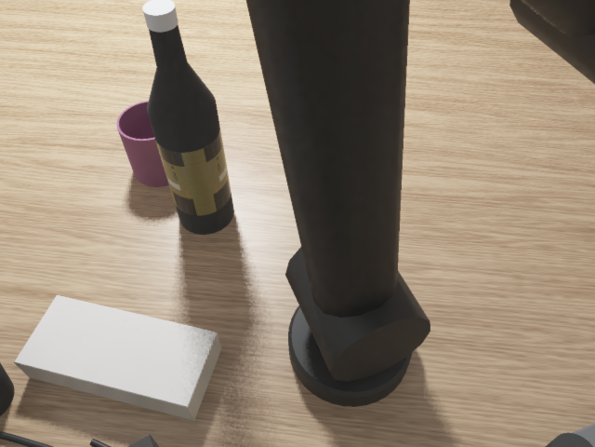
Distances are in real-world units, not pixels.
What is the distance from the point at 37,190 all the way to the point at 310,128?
2.014ft

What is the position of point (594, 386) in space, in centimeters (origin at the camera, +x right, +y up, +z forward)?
(32.4, -17.7, 56.5)

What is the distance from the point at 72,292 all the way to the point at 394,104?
517 millimetres

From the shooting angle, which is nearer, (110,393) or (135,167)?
(110,393)

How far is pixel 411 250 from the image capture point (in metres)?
0.68

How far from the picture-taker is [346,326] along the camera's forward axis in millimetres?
455

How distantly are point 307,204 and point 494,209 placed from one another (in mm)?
466

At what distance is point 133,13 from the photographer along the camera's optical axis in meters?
1.07

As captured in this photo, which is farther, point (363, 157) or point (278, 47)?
point (363, 157)

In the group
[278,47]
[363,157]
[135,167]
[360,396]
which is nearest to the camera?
[278,47]

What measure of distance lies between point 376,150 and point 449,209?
0.46 metres

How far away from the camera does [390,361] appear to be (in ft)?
1.69

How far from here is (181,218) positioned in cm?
69.7

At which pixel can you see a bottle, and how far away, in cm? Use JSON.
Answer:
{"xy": [186, 128], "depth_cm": 56.4}

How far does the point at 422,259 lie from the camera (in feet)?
2.21

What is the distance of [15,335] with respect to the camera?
0.62m

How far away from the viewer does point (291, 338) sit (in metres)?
0.57

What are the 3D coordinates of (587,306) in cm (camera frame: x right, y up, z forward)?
(35.0, -10.0, 62.7)

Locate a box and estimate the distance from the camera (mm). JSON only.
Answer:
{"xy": [122, 356], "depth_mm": 554}
